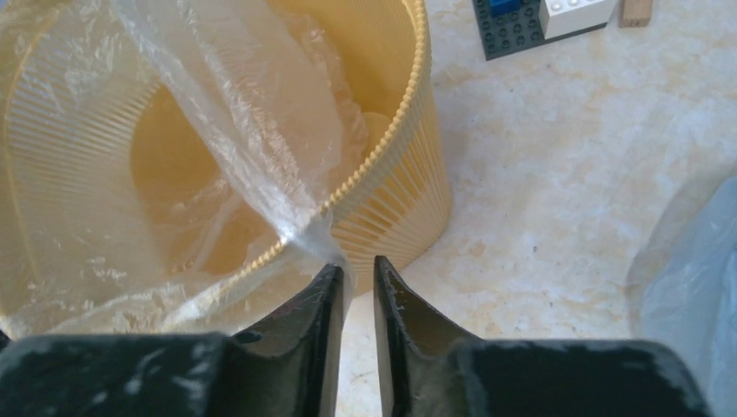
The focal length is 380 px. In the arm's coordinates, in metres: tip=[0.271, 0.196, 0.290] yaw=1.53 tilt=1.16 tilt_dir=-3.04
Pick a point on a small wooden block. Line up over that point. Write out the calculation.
Small wooden block: pixel (627, 19)
Going straight down, the gripper lands at: (442, 295)
Offset right in the picture ≈ 0.212 m
Offset up in the picture ≈ 0.279 m
Picture right, in the arm's axes = (cos(yaw), sin(yaw)) = (cos(1.53), sin(1.53)) = (0.041, 0.999)
Picture up, in the arm's axes = (-sin(yaw), cos(yaw)) = (-0.999, 0.041)
Move = offset right × picture right + offset up × picture up = 0.212 × (0.041, 0.999) + 0.279 × (-0.999, 0.041) = (-0.270, 0.223) m
New position = tip + move = (0.271, 0.196) + (-0.270, 0.223) = (0.001, 0.419) m
Distance to move = √((-0.270)² + 0.223²) = 0.350 m
Lined up before the move (within 0.02 m)? 0.350 ≥ 0.02, so no
